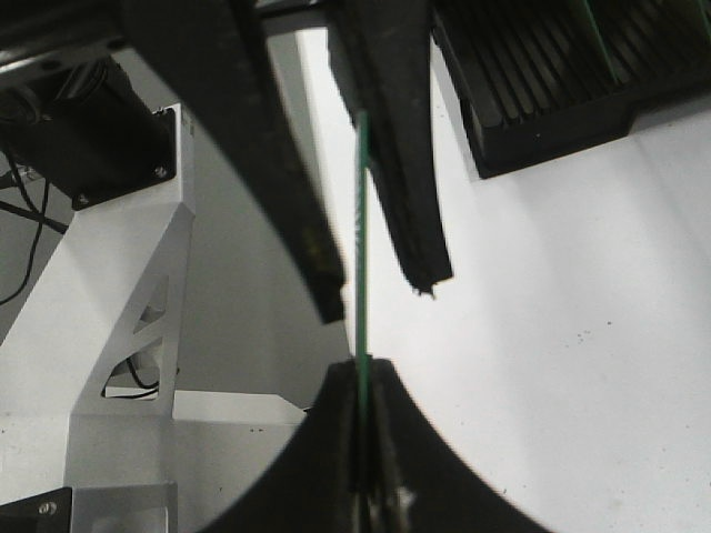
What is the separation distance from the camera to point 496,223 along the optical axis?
34.1cm

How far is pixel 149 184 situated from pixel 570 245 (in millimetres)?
309

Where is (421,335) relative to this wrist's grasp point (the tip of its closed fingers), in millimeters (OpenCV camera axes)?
(37, 16, 201)

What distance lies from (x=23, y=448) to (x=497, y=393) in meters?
0.318

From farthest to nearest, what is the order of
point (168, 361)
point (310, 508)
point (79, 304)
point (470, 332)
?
point (168, 361) → point (79, 304) → point (470, 332) → point (310, 508)

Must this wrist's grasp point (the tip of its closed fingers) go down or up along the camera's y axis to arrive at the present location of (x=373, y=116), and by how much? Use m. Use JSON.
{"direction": "up", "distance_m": 0.059}

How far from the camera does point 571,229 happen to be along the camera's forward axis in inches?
12.82

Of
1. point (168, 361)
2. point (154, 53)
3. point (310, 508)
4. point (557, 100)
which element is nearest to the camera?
point (310, 508)

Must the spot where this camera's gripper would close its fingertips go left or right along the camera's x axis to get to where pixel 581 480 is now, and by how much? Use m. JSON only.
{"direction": "right", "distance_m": 0.106}

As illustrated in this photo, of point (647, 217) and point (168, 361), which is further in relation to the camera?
point (168, 361)

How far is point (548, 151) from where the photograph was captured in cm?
35.1

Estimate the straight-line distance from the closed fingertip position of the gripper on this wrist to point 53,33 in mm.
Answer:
106

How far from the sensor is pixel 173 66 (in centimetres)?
10.1

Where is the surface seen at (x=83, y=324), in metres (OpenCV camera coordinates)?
(-0.203, 0.054, 0.418)

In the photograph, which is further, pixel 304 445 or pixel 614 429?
pixel 614 429

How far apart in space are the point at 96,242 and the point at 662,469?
399 millimetres

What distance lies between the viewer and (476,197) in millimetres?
354

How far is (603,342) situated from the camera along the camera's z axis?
289mm

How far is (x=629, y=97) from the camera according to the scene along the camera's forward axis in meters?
0.329

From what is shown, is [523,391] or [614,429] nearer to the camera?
[614,429]

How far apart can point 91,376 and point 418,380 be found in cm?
25.2

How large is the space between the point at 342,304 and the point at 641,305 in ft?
0.758

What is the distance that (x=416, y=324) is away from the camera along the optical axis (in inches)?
12.67

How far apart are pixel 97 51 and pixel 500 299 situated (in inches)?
9.76

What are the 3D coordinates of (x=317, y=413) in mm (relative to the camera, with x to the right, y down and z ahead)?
(-6, 26, 91)

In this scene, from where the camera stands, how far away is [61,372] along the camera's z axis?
0.409m

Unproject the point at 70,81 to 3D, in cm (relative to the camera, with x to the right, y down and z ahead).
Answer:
(-18.0, -11.0, 35.3)
